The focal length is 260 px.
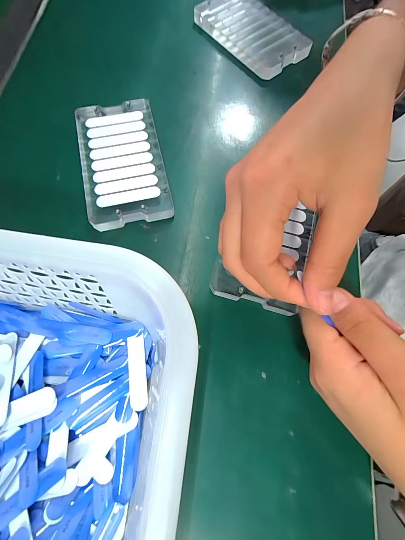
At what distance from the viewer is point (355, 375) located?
0.405 ft

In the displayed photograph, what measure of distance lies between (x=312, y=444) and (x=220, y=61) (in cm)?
36.2

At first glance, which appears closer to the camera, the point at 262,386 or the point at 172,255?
the point at 262,386

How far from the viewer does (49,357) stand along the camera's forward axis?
15.9cm

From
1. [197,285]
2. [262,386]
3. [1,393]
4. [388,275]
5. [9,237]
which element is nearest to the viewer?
[9,237]

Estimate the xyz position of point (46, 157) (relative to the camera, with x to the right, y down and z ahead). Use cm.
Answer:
(-14.1, -10.2, 23.3)

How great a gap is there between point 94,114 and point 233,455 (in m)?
0.302

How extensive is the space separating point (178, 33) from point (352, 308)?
35.3 cm

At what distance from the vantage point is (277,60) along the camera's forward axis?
10.47 inches

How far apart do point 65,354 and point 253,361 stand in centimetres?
12.6

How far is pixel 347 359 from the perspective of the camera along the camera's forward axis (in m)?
0.129

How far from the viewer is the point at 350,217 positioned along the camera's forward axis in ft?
0.396

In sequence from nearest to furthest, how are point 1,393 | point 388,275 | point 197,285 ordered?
point 1,393, point 197,285, point 388,275

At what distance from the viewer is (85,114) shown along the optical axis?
0.788ft

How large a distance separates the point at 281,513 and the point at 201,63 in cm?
39.3

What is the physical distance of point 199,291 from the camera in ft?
0.663

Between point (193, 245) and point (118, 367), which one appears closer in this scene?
point (118, 367)

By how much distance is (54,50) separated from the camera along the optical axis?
28.4 cm

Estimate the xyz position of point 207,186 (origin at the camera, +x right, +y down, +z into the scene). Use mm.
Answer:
(4, -75, 232)

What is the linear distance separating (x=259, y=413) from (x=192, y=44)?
1.216 feet

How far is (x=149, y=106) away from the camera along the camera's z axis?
24.7cm

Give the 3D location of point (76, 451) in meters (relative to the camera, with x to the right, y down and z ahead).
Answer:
(-0.071, 0.101, 0.144)

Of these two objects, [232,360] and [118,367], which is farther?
[232,360]
